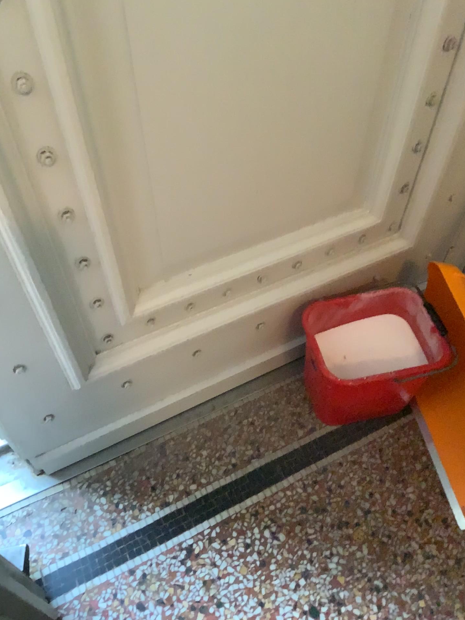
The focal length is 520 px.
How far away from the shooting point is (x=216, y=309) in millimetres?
1132

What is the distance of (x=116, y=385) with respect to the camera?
1.15 meters

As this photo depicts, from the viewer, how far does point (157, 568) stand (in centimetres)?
113

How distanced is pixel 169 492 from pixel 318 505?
348mm

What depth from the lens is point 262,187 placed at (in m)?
0.96

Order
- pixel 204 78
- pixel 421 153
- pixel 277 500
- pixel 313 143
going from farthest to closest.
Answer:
pixel 277 500 > pixel 421 153 > pixel 313 143 > pixel 204 78

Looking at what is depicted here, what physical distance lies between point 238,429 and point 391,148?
758 millimetres

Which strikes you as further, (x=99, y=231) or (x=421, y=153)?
(x=421, y=153)

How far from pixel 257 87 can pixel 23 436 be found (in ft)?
2.85

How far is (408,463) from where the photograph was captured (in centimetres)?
126

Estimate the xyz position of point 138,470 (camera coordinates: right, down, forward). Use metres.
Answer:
(-0.23, 0.39, 1.26)

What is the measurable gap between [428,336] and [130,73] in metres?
0.87

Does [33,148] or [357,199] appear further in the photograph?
[357,199]

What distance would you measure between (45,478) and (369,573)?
77cm

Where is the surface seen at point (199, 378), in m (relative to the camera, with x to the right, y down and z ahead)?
(-0.08, 0.17, 1.30)

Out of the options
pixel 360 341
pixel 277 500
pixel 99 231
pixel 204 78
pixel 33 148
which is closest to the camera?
pixel 33 148

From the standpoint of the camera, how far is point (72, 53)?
0.62m

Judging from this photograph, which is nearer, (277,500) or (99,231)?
(99,231)

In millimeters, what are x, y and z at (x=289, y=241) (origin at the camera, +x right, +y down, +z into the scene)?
(120, -145, 1094)

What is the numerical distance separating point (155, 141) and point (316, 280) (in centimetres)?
57

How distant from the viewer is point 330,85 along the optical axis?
857 mm

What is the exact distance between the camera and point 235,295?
1.15 meters

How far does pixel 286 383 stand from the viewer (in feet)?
4.62
